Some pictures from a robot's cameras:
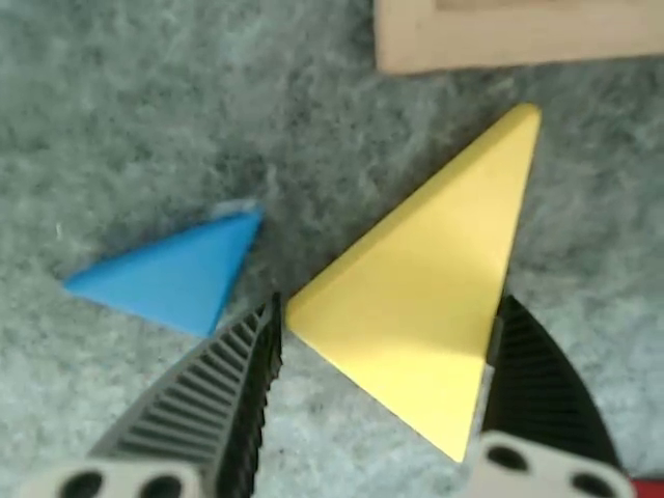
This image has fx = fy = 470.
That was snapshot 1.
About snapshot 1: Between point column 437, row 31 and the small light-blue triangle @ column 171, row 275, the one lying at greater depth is the small light-blue triangle @ column 171, row 275.
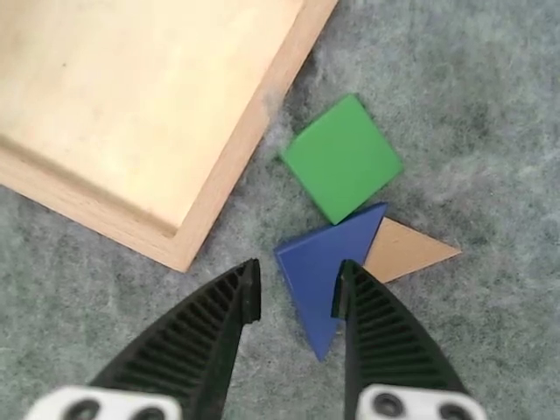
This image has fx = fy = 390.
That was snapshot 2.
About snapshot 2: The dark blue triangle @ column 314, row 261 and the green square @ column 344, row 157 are 0.04 m apart.
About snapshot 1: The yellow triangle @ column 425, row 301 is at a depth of 0.11 m.
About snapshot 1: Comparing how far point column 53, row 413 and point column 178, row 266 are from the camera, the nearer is point column 178, row 266.
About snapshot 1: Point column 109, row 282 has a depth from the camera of 0.11 m.
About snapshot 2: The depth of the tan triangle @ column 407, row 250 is 0.16 m.
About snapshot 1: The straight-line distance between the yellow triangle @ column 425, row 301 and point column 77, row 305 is 0.09 m.
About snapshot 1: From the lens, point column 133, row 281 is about 0.11 m away.
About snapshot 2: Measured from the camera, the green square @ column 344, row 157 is 0.15 m away.
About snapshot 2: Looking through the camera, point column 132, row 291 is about 0.15 m away.
